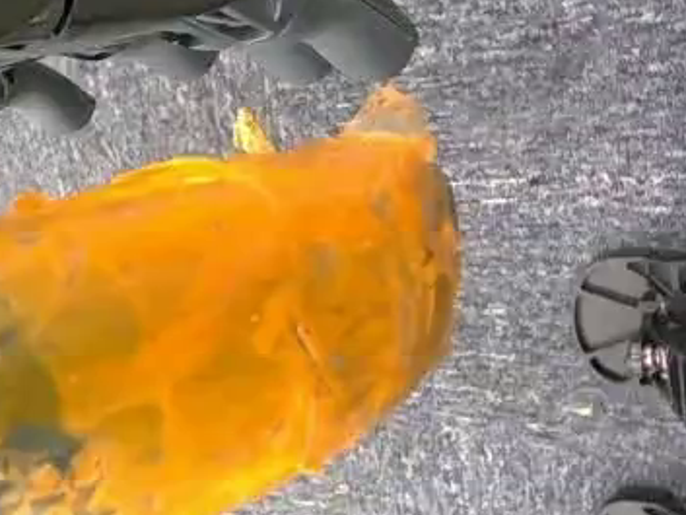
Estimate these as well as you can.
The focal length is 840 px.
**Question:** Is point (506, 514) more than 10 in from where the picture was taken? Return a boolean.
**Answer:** True

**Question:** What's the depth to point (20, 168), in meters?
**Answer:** 0.843

